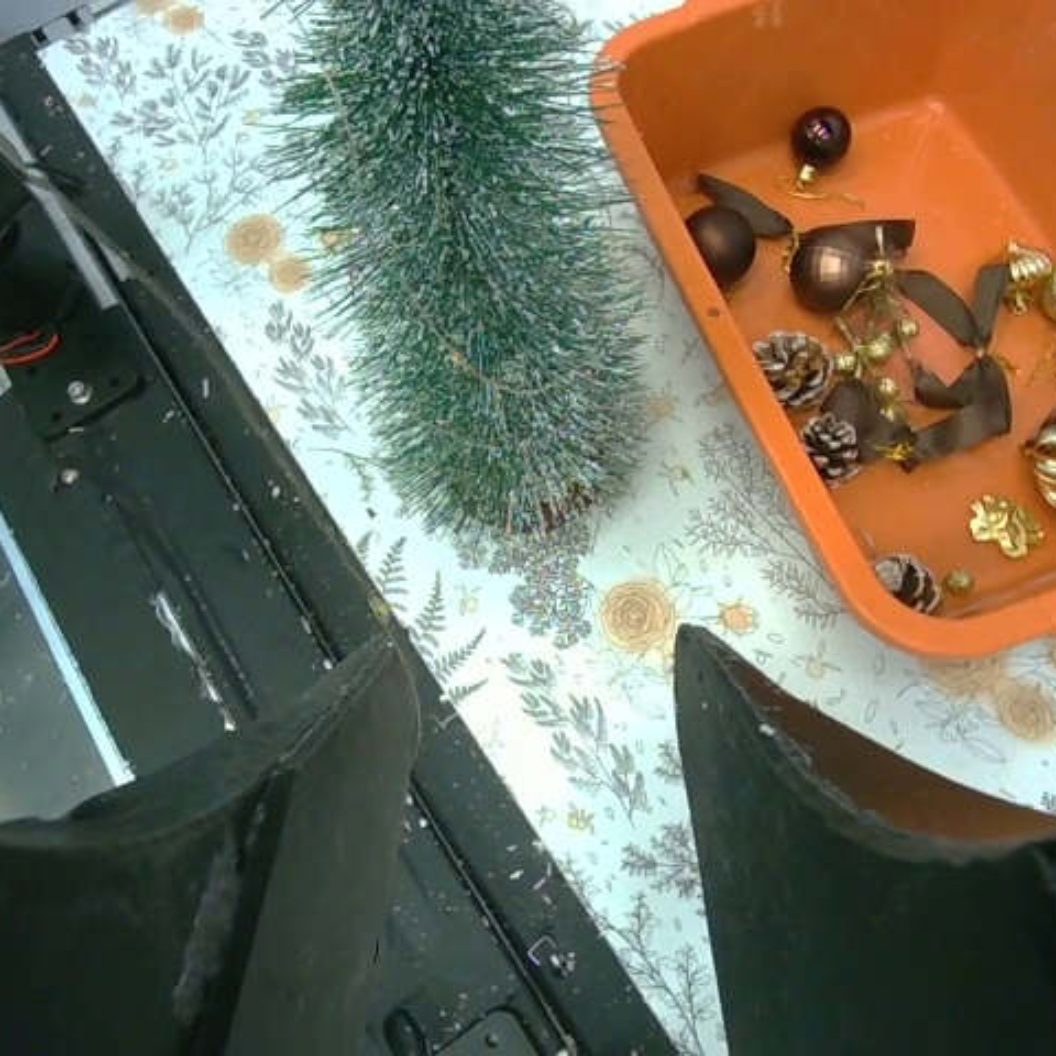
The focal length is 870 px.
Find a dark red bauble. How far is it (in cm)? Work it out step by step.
Position in the image: (821, 133)
Endpoints: (790, 137), (852, 137)
Size in the image = 852 - 790 = 62 px
True size ~ 3.7 cm
Depth = focal length * true size / size in the image = 870 * 3.7 / 62 = 51.9 cm
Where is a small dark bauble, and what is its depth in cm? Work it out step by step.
Position in the image: (724, 236)
Endpoints: (709, 205), (744, 276)
Size in the image = sqrt((744 - 709)**2 + (276 - 205)**2) = 79 px
True size ~ 4.6 cm
Depth = focal length * true size / size in the image = 870 * 4.6 / 79 = 50.7 cm
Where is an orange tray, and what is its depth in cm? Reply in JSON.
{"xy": [1032, 122], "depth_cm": 50.7}
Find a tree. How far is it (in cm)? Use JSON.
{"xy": [441, 144], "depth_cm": 27.0}
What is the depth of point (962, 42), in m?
0.53
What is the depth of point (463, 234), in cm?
29.8
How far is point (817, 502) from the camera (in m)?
0.37
